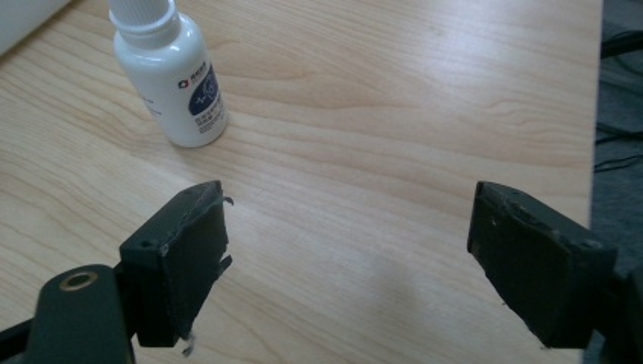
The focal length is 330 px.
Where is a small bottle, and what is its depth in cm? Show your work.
Pixel: (159, 44)
Opposite edges: (131, 81), (207, 55)
Size in the image = √((207 − 131)² + (81 − 55)²) = 80 px
Real size ≈ 2.8 cm
Depth = focal length × real size / size in the image = 330 × 2.8 / 80 = 11.5 cm
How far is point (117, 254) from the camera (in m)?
0.129
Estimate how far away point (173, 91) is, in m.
0.118
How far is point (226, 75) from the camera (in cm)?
17.3
